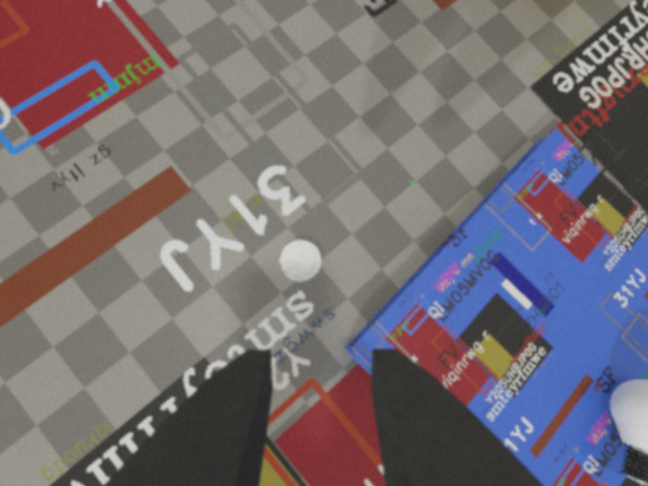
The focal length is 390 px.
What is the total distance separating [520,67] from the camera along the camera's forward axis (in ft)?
0.700

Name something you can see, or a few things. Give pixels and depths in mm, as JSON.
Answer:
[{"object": "book", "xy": [588, 327], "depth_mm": 176}, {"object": "coin", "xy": [300, 260], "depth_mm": 176}, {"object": "bulb", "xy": [647, 424], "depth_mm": 150}]

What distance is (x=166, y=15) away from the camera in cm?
19.3

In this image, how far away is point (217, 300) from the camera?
170mm

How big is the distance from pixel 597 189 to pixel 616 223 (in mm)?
18

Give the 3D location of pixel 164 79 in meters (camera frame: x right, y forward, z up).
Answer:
(-0.077, 0.187, 0.079)

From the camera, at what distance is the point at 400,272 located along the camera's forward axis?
0.600ft

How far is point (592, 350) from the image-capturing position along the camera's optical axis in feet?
0.572

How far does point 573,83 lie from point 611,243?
9.2 centimetres

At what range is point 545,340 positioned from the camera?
0.566 ft

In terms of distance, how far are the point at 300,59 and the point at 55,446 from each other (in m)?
0.201

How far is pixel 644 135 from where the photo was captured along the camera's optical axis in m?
0.215

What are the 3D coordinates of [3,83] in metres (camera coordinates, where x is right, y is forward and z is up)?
(-0.146, 0.176, 0.073)

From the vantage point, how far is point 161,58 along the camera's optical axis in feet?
0.618
